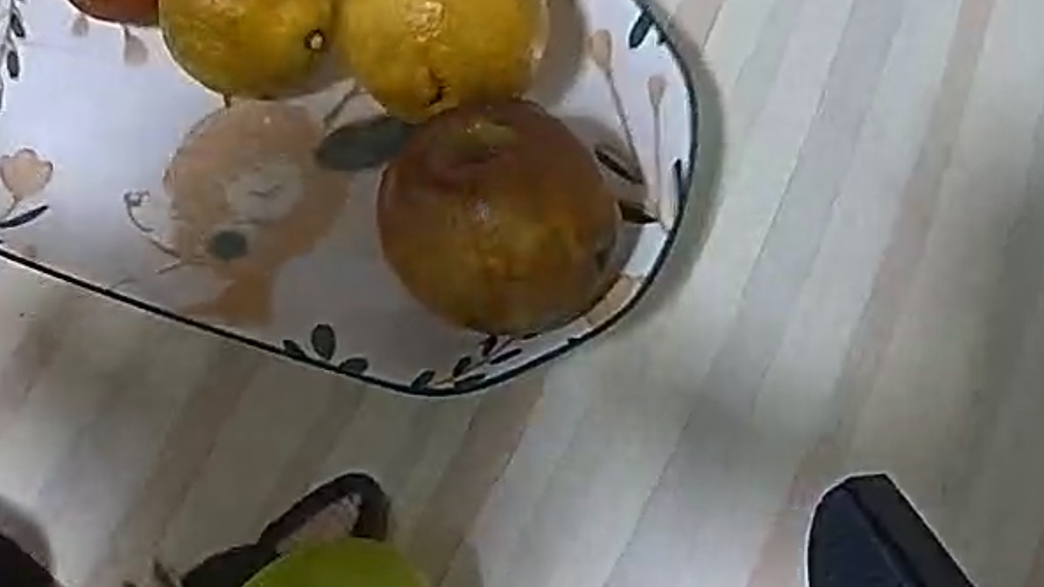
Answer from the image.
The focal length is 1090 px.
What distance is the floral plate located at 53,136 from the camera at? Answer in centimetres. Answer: 37.5 centimeters
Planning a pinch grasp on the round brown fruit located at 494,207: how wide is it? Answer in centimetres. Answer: 6.2 centimeters
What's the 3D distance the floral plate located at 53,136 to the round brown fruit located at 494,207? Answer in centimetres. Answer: 17.5 centimeters
